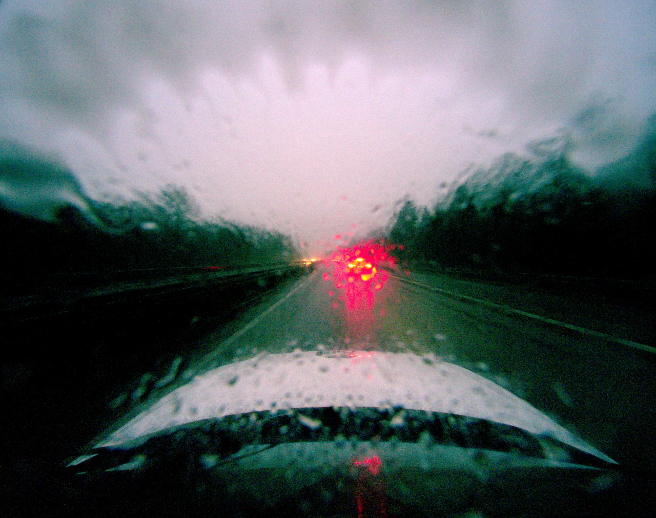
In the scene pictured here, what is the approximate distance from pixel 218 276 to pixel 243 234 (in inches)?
112

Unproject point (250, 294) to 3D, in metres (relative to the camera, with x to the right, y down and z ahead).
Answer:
(-3.31, 1.46, 9.94)

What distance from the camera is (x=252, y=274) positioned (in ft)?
42.4

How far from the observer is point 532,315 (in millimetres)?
6531

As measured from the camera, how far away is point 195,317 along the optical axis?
585 cm

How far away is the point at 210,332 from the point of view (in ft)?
18.5

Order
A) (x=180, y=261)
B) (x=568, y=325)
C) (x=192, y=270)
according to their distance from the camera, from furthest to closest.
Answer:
(x=180, y=261)
(x=192, y=270)
(x=568, y=325)

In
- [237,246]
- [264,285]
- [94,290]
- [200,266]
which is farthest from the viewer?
[264,285]

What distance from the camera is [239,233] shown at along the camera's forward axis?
37.1 feet

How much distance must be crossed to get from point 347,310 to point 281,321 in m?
2.00

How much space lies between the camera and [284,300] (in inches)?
375

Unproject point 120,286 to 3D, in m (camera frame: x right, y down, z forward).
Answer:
(-4.27, 0.57, 4.93)

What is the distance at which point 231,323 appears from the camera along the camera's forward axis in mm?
6276

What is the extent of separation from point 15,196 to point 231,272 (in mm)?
28440

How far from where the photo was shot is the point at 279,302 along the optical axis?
9.02 m

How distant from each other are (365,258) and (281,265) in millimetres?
6757

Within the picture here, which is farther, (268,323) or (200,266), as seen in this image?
(200,266)

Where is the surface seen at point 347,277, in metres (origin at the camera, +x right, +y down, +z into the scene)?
(1.12, 1.46, 18.15)

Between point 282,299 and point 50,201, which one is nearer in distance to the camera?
point 282,299

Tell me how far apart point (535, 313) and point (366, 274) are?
11.9 meters

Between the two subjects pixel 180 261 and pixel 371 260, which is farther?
pixel 180 261

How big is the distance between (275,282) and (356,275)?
20.0 feet

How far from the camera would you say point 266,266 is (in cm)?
1573
